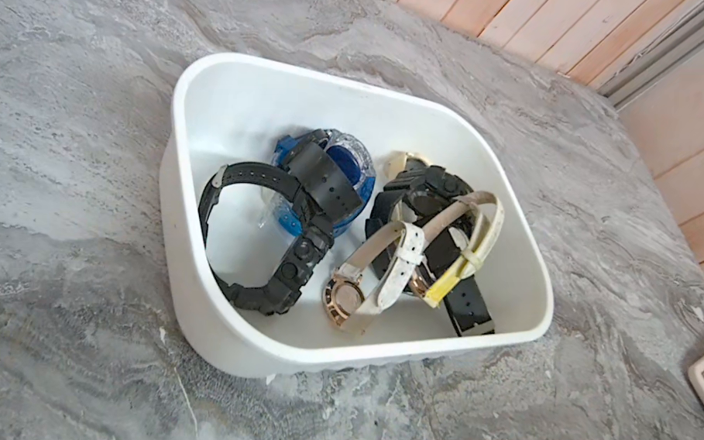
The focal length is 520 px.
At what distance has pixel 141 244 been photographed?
0.264 metres

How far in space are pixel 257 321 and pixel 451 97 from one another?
33.1 cm

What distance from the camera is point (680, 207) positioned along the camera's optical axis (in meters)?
0.749

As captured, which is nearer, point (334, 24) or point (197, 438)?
point (197, 438)

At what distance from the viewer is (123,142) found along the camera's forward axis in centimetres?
28.6

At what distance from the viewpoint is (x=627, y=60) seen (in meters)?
0.778

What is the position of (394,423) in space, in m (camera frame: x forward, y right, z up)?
(0.307, 0.022, -0.110)

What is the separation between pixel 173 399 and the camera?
9.40 inches

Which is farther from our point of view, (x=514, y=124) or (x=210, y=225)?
(x=514, y=124)

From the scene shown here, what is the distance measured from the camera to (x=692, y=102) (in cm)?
74.7

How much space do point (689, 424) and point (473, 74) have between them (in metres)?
0.363

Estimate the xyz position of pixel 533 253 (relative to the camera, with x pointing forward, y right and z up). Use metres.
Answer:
(0.352, 0.114, -0.020)

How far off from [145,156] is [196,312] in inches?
4.40

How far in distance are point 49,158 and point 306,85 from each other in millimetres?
147

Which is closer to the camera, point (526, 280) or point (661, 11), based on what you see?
point (526, 280)

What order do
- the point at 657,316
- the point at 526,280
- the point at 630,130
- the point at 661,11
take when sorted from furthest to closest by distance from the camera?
the point at 630,130
the point at 661,11
the point at 657,316
the point at 526,280

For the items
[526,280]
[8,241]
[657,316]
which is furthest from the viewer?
[657,316]

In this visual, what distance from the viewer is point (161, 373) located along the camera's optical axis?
240 mm

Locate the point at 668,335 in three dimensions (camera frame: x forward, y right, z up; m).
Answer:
(0.547, 0.304, -0.106)

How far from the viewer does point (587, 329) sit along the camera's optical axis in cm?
46.9

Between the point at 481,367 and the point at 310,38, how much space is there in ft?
0.910

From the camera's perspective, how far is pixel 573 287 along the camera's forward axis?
0.488m

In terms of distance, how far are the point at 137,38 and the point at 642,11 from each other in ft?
2.128
